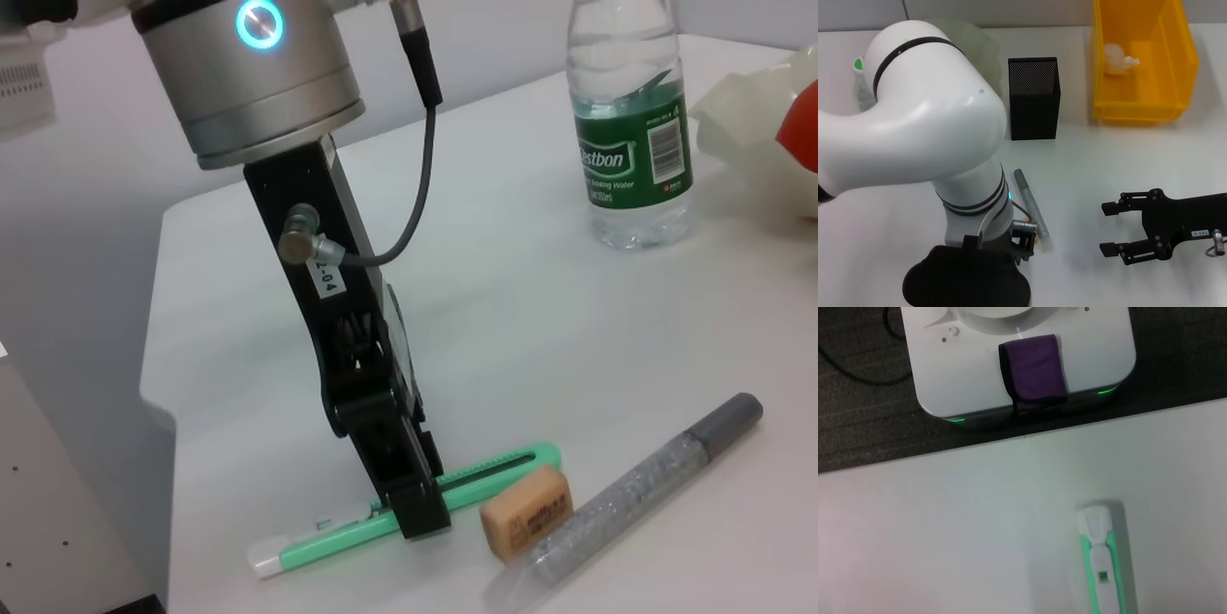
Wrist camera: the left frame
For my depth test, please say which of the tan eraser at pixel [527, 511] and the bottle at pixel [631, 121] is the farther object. The bottle.
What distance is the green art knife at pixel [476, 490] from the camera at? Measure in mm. 306 millimeters.
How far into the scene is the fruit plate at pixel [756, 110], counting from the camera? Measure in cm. 49.6 centimeters.
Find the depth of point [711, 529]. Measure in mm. 268 millimeters.
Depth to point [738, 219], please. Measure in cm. 46.0 centimeters.
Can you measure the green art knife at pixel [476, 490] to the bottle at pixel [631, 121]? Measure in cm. 22.2 centimeters.
